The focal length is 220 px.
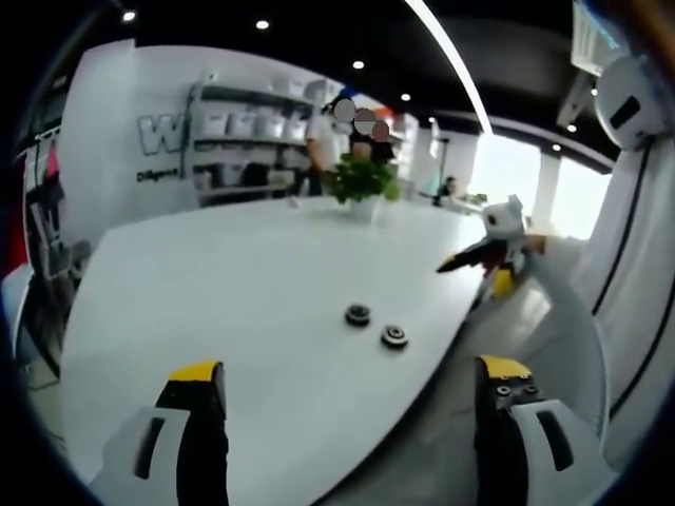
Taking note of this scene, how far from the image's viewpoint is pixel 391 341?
307 mm

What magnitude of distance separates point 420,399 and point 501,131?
5.64 meters

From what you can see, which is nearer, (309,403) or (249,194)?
(309,403)

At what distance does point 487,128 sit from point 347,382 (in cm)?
534.9

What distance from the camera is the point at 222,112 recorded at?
1.56 metres

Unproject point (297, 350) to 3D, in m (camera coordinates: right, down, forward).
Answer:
(-0.065, 0.127, 0.289)

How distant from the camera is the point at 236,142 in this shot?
212.0 centimetres

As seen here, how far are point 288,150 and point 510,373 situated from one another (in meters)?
3.20

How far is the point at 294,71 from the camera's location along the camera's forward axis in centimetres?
224.2

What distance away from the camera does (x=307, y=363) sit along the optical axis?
270 millimetres

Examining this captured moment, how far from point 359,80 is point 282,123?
80.08 inches

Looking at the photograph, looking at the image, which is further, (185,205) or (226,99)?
(226,99)

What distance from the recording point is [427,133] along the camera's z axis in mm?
4409

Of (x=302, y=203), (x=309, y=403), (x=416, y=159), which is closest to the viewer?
(x=309, y=403)

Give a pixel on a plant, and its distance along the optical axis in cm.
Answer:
(363, 178), 91.7 cm

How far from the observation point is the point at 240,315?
33.5 centimetres

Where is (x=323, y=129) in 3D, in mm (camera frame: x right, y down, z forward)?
(-173, -1060, 1606)

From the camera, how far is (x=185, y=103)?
1.54 m
